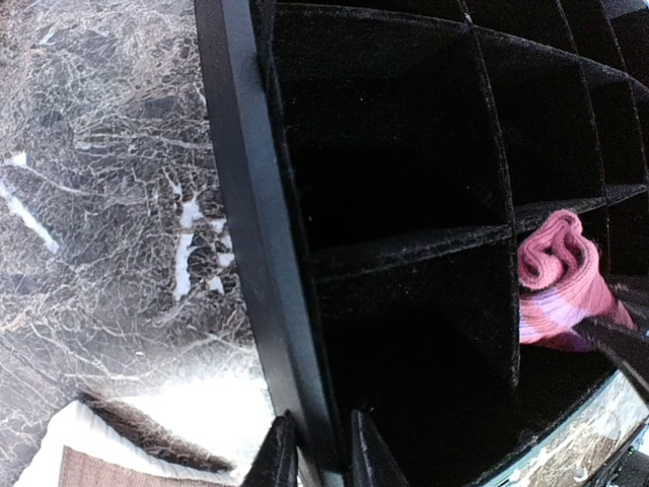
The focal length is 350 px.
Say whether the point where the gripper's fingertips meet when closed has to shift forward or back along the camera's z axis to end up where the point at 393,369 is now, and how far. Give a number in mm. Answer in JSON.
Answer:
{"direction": "forward", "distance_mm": 43}

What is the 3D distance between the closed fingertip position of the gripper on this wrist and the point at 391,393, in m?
0.04

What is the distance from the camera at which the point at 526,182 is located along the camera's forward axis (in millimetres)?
158

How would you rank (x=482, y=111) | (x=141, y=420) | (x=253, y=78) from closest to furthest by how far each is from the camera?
(x=253, y=78) < (x=482, y=111) < (x=141, y=420)

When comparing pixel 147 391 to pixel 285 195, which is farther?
pixel 147 391

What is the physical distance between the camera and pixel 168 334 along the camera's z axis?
127mm

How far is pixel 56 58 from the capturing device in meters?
0.10

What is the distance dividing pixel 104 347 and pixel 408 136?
5.93 inches

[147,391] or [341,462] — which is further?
[147,391]

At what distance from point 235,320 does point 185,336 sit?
0.02m

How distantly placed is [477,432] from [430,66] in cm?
13.7

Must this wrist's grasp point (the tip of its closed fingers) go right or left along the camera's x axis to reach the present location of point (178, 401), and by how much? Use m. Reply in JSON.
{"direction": "left", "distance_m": 0.060}

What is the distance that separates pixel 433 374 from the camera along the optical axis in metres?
0.13

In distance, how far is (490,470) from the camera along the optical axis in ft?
0.30

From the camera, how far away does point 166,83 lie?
120 millimetres

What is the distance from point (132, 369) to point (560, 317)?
17.4cm

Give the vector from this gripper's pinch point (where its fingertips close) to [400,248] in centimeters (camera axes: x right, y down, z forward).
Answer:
(2.1, -5.1, 0.6)

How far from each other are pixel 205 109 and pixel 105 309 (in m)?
0.09

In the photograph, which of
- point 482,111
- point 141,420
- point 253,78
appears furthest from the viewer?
point 141,420

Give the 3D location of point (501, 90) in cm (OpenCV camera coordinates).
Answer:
(9.9, -8.3, 15.6)

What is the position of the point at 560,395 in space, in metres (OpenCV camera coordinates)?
(0.102, 0.063, 0.111)

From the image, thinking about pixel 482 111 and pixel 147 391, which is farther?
pixel 147 391

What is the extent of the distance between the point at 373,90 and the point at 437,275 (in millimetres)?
82

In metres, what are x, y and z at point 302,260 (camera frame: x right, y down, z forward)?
(-0.003, 0.003, 0.068)

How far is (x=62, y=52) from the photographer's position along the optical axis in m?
0.10

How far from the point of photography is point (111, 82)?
0.368 ft

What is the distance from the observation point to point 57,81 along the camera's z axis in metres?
0.10
